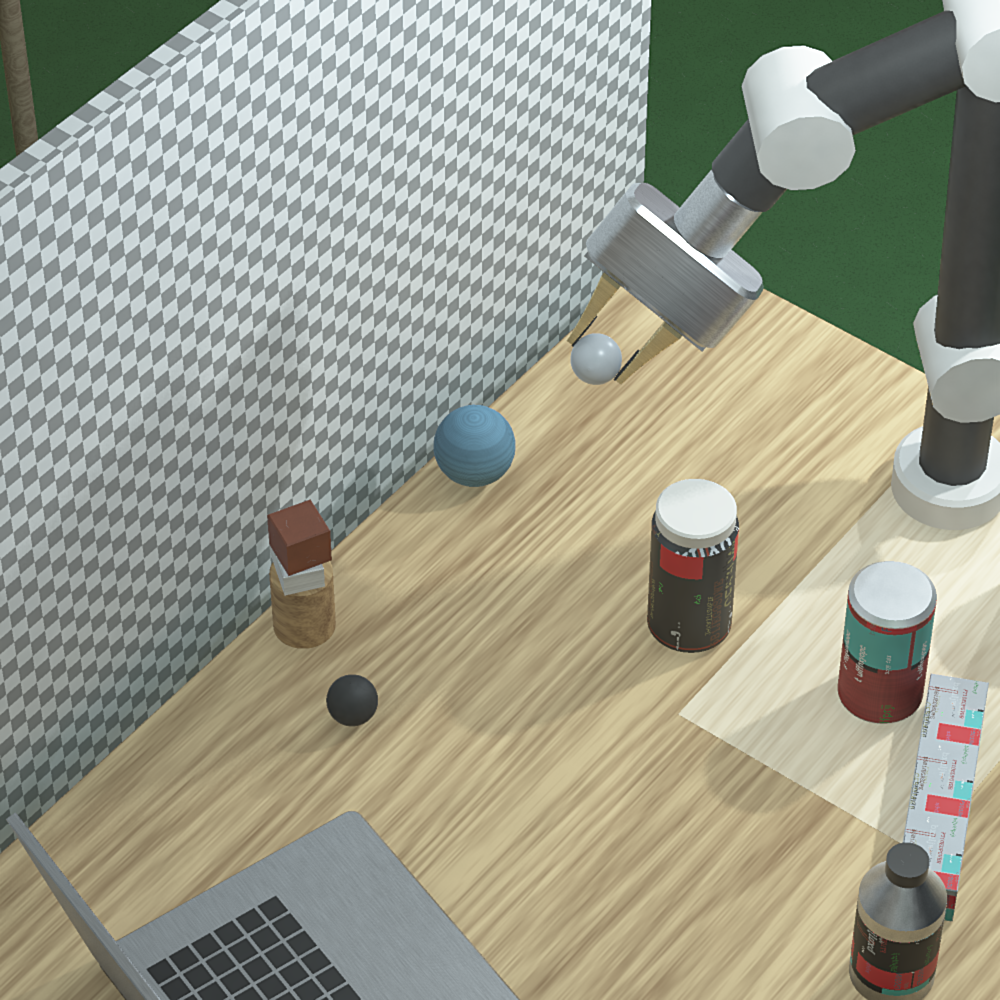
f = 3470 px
Question: Give the depth of the ball near <596, 359> relative to the camera. (in m)
Answer: Around 2.65 meters

Question: What's the depth of the box near <946, 776> in this frame? (in m)
Answer: Around 2.57 meters

Question: The jar near <692, 566>: more than 5 meters from the lens or not? Answer yes or no.
Answer: No

Question: From the camera, how far is the cylinder near <303, 612>? (in m)
Answer: Around 2.67 meters

Question: So how far away from us is pixel <690, 873> in this picture? (in m)
Answer: Around 2.56 meters

Question: Which object, pixel <875, 697> or pixel <917, 360>, has more distance to the camera?
Answer: Pixel <917, 360>

Question: Estimate the camera's range to pixel <858, 692>. (in m)
Answer: Around 2.63 meters

